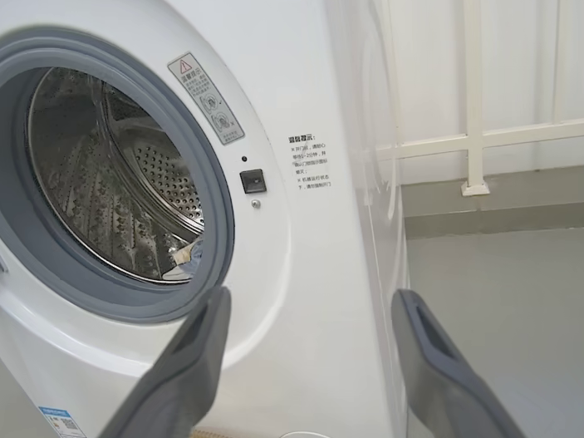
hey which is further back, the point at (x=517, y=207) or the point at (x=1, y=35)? The point at (x=517, y=207).
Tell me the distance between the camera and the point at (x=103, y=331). 51.8 centimetres.
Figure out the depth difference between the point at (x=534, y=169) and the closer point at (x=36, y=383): 50.9 centimetres.
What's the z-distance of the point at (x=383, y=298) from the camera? 40.8 centimetres.
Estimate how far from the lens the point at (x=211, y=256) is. 41.1 centimetres.
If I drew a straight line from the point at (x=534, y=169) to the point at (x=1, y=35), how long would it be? 118.3 centimetres.
